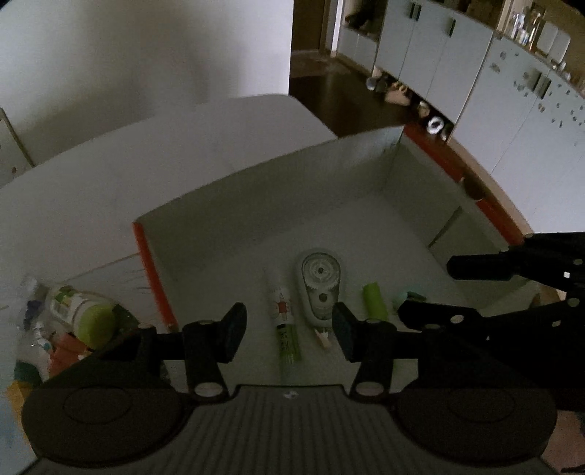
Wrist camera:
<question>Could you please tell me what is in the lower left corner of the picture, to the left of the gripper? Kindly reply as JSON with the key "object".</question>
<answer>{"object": "a pile of assorted colourful small items"}</answer>
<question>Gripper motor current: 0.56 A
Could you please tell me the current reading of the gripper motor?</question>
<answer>The gripper motor current is 0.56 A.</answer>
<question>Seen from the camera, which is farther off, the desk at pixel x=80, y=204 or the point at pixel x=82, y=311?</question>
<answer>Ranking the desk at pixel x=80, y=204 and the point at pixel x=82, y=311 by depth, the farther comes out as the desk.</answer>
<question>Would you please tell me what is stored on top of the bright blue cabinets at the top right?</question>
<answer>The cabinets at the top right are actually white or pale grey, not bright blue.</answer>
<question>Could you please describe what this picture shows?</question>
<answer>A black robotic gripper is positioned over an open, pale container holding a few small items, with an assortment of colourful objects to the left and cabinets in the background.</answer>
